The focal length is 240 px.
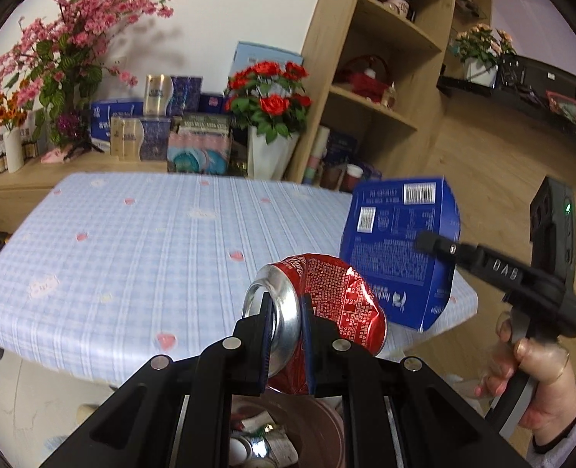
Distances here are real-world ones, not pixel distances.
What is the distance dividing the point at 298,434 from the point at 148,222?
2.055ft

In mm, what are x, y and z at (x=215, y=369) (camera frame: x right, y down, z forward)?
(-22, 41, 60)

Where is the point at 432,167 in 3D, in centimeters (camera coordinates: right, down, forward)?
(60.7, -28.1, 82.7)

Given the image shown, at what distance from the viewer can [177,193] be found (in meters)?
0.550

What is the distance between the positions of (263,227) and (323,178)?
0.474 m

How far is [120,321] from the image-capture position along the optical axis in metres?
0.242

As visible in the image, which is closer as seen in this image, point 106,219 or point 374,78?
point 106,219

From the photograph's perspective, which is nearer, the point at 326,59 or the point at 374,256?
the point at 374,256

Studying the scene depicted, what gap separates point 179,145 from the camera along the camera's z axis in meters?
0.625

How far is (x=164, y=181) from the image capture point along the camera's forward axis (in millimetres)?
590

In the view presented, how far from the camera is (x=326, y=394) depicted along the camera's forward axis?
6.2cm

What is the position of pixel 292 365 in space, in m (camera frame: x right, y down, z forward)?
(0.003, 0.066, 0.105)

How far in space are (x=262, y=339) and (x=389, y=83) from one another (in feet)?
3.898

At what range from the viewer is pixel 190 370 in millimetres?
65

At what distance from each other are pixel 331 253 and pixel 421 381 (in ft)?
1.514

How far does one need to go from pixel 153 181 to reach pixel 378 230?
59.4 centimetres

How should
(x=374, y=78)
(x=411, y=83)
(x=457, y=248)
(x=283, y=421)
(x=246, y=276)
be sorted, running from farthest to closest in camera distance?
1. (x=374, y=78)
2. (x=411, y=83)
3. (x=283, y=421)
4. (x=246, y=276)
5. (x=457, y=248)

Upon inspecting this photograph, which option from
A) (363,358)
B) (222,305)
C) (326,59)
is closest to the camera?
(363,358)

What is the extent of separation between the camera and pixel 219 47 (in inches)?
28.59

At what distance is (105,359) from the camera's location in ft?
0.641

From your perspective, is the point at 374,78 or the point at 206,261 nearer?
the point at 206,261

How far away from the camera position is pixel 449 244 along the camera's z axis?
16.8 centimetres

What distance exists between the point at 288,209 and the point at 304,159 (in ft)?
0.728
